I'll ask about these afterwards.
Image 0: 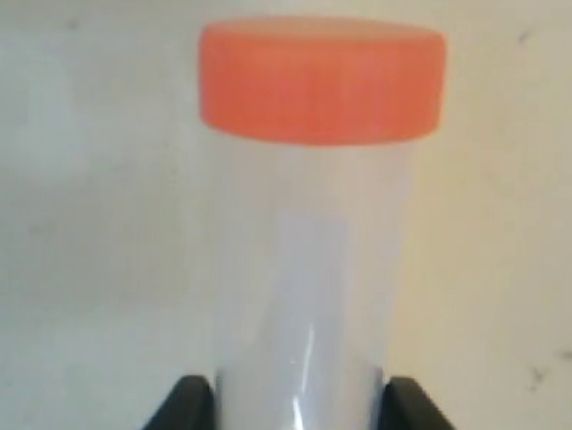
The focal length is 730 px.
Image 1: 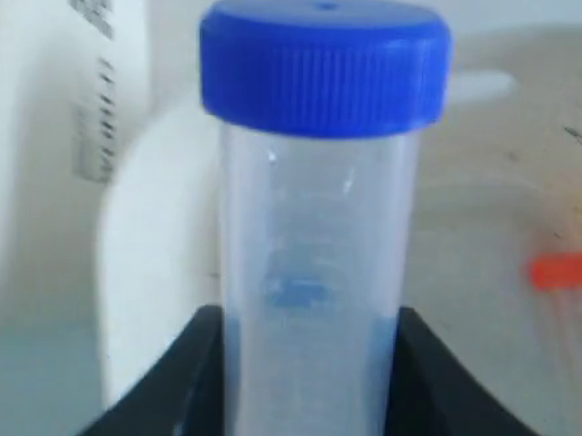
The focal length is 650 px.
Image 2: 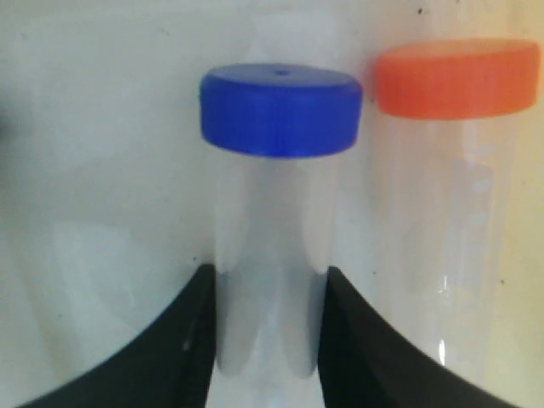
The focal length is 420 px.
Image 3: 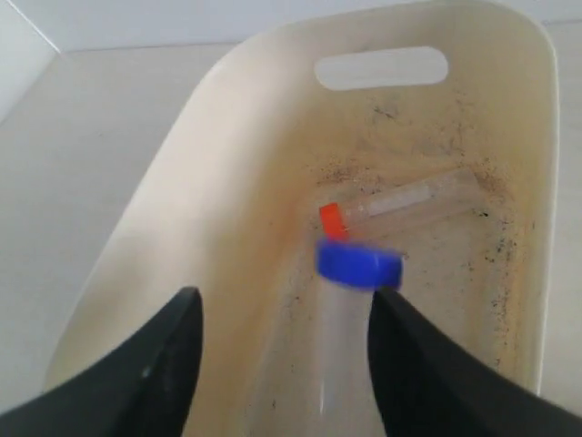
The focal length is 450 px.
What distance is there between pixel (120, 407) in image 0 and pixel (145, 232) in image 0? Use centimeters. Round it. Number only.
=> 4
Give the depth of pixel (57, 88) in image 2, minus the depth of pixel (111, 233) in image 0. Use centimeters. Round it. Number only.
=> -7
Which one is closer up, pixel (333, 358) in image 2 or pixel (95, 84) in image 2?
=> pixel (333, 358) in image 2
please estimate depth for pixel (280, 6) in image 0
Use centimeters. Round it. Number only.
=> 16
